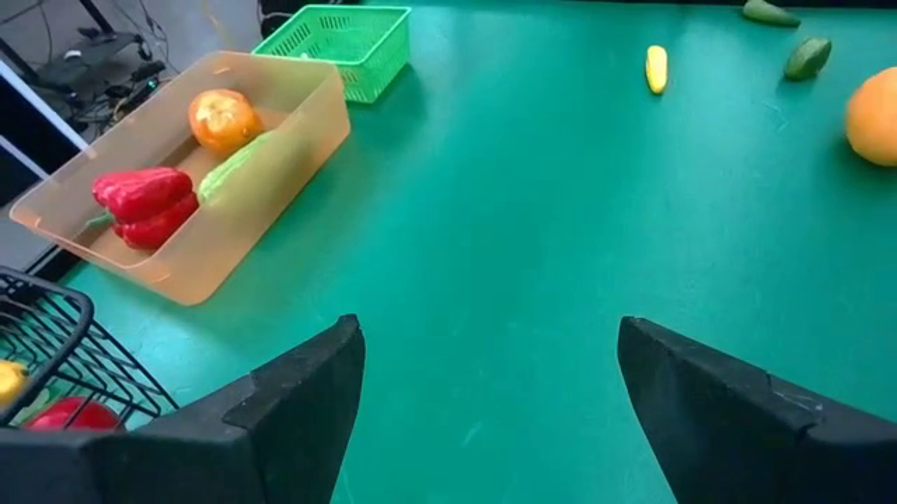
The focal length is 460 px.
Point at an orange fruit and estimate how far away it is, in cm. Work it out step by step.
Location: (873, 100)
Opposite edges: (871, 77), (871, 161)
Apparent size = 161 - 77 = 84 px
True size ~ 6.0 cm
Distance = focal length * true size / apparent size = 460 * 6.0 / 84 = 32.9 cm
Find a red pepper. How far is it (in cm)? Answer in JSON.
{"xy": [147, 196], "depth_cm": 37.7}
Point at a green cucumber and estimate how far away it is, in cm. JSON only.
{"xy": [810, 53], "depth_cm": 38.0}
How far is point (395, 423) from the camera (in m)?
0.28
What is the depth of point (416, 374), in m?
0.29
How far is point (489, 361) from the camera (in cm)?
28.9
